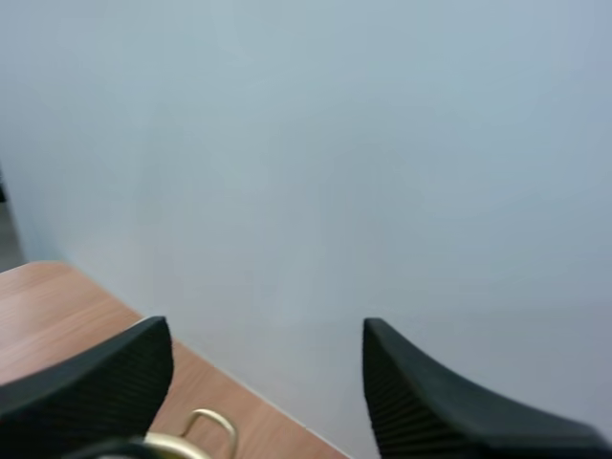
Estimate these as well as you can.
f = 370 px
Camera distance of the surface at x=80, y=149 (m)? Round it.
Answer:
Approximately 0.45m.
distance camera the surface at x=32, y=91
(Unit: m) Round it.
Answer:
Approximately 0.45m.
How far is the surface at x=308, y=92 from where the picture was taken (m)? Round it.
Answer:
Approximately 0.27m.
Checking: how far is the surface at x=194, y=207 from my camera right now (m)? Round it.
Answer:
Approximately 0.38m.
